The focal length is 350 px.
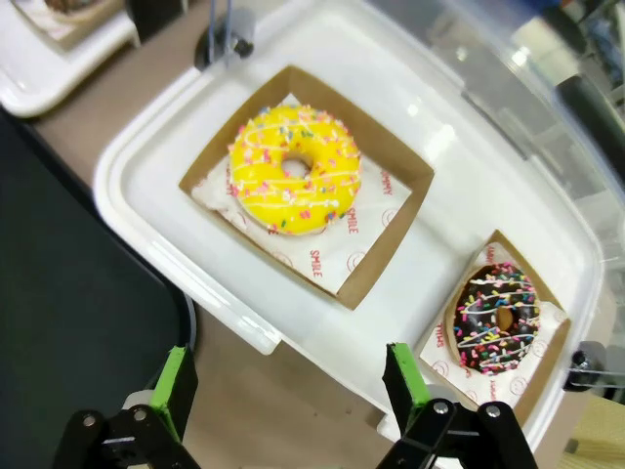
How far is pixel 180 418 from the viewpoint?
10.3 centimetres

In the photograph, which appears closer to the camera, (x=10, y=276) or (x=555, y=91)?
(x=555, y=91)

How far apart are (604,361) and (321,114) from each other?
0.339 meters

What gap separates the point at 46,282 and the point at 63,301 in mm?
22

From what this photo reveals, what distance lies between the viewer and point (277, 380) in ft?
0.810

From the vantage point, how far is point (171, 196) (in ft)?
0.804

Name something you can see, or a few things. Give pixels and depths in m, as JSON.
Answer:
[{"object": "dark sprinkled donut", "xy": [498, 315], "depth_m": 0.251}, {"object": "yellow donut", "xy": [295, 169], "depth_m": 0.253}]

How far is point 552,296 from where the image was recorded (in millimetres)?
281

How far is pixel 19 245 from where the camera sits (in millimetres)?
217

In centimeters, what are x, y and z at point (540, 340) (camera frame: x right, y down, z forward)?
(22.5, 9.8, 29.0)

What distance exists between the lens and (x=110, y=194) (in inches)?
8.60

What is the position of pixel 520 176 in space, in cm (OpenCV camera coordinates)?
(22.0, -6.9, 32.6)

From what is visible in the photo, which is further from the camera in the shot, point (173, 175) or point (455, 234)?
point (455, 234)

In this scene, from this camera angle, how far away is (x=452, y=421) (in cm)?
8.6

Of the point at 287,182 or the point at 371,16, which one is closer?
the point at 287,182

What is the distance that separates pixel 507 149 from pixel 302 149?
0.223 meters

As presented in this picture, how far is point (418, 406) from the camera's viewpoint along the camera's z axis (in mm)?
95

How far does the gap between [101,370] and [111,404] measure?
0.027 metres
